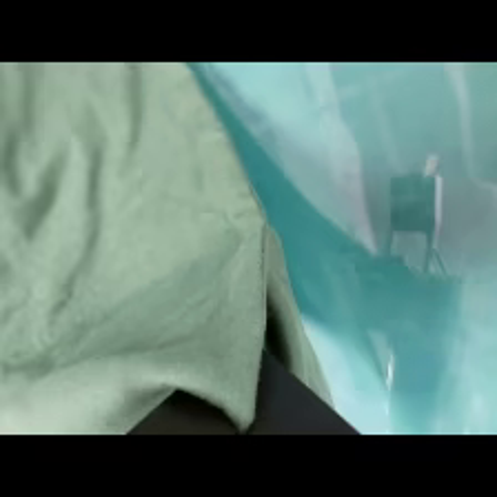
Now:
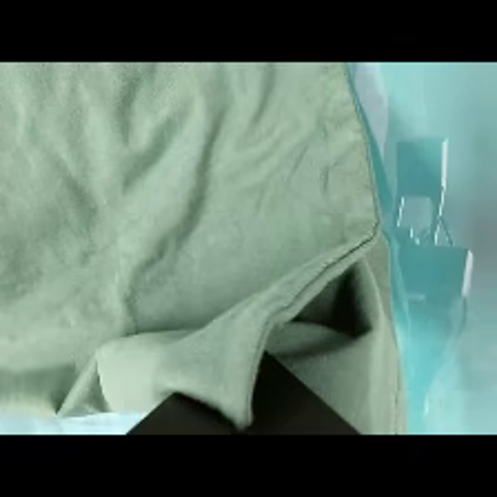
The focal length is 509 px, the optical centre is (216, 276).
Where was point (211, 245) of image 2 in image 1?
[122, 273]
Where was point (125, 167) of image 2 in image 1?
[29, 221]
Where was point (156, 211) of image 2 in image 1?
[64, 255]
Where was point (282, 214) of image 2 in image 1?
[177, 226]
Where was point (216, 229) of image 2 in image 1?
[122, 257]
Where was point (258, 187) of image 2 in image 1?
[150, 208]
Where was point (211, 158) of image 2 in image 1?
[103, 192]
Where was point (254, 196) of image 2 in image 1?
[148, 217]
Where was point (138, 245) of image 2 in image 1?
[56, 291]
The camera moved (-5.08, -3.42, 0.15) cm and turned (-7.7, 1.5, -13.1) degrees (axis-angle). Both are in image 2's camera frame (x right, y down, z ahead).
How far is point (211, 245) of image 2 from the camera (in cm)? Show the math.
Same point in image 1: (122, 273)
Lens distortion: small
Without the rotation = (122, 273) rotated by (7.7, -1.5, 13.1) degrees = (118, 181)
Shift in x = 118 - 211 = -93 px
Pixels from centre = 118 - 216 = -98 px
Depth = (focal length × move right - pixels from centre × move ahead) / shift = (509 × (-5.08) - (-98) × 0.15) / (-93) = (-2585.72 - (-14.7)) / (-93) = -2571.02 / (-93) = 27.6 cm
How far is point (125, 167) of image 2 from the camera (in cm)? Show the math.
Same point in image 1: (29, 221)
Lens distortion: small
Without the rotation = (29, 221) rotated by (7.7, -1.5, 13.1) degrees = (34, 105)
Shift in x = 34 - 125 = -91 px
Pixels from centre = 34 - 216 = -182 px
Depth = (focal length × move right - pixels from centre × move ahead) / shift = (509 × (-5.08) - (-182) × 0.15) / (-91) = (-2585.72 - (-27.3)) / (-91) = -2558.42 / (-91) = 28.1 cm
